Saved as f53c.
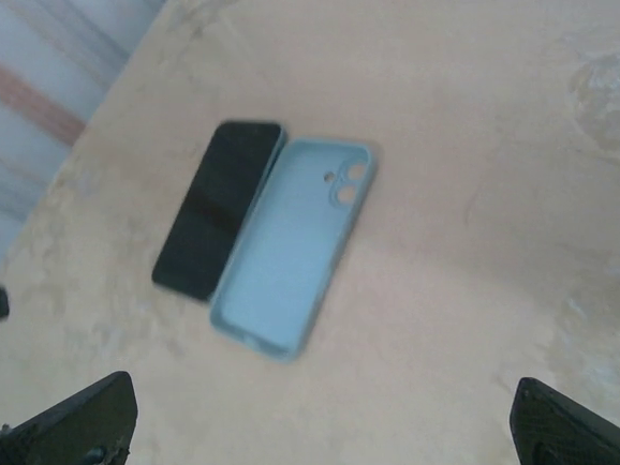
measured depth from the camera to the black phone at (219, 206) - 31.9 centimeters
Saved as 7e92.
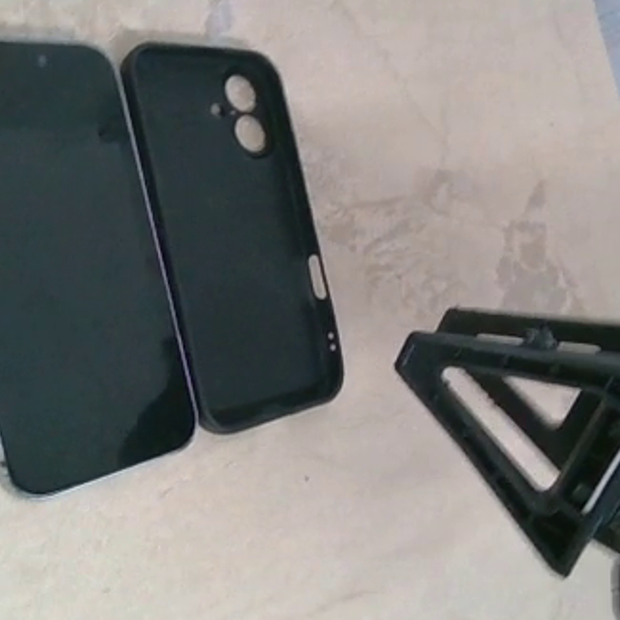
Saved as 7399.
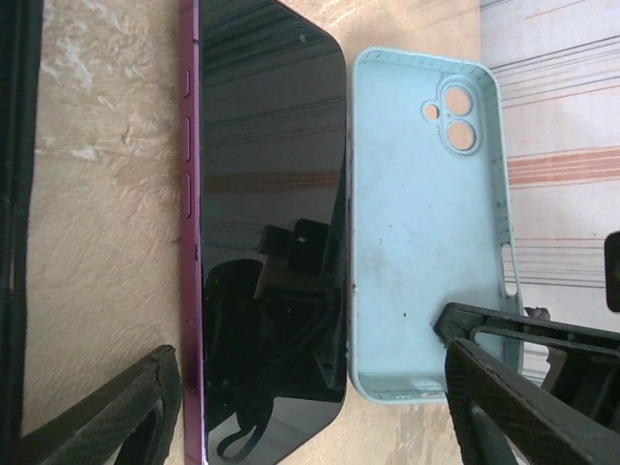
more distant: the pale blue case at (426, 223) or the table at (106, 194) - the pale blue case
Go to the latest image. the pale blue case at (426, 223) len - 15.5 centimeters
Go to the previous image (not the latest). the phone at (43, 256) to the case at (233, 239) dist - 8.1 centimeters
